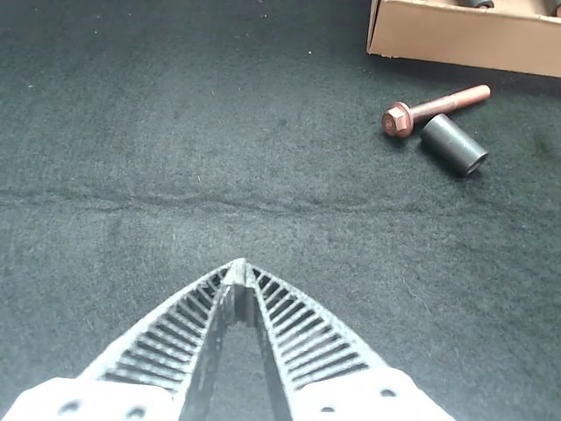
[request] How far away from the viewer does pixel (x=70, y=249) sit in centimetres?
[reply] ~19.7 cm
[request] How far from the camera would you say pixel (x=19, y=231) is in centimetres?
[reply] ~20.2 cm
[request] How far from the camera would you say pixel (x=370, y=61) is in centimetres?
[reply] ~27.2 cm
